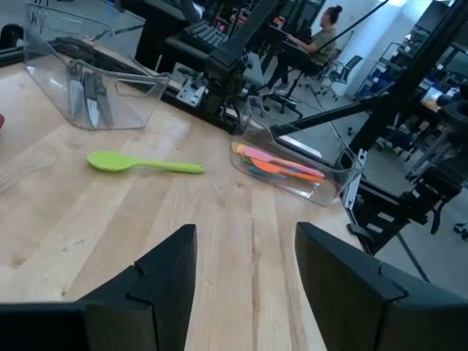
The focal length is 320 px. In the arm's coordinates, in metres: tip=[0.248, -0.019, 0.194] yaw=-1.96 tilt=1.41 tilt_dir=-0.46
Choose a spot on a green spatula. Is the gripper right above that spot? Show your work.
Green spatula: at (108, 161)
Going straight down, the gripper lands: below the image
Offset right in the image ≈ -0.091 m
Offset up in the image ≈ 0.313 m
Image right, in the arm's axes = (cos(yaw), sin(yaw)) = (cos(-1.96), sin(-1.96)) = (-0.379, -0.925)
Image up, in the arm's axes = (-sin(yaw), cos(yaw)) = (0.925, -0.379)
Move = offset right · image right + offset up · image up = -0.091 · (-0.379, -0.925) + 0.313 · (0.925, -0.379) = (0.324, -0.034) m
New position = tip + move = (0.248, -0.019) + (0.324, -0.034) = (0.572, -0.053) m
Length of the move = √(0.324² + (-0.034)²) = 0.326 m
Lined up (within 0.02 m)? 0.326 ≥ 0.02, so no
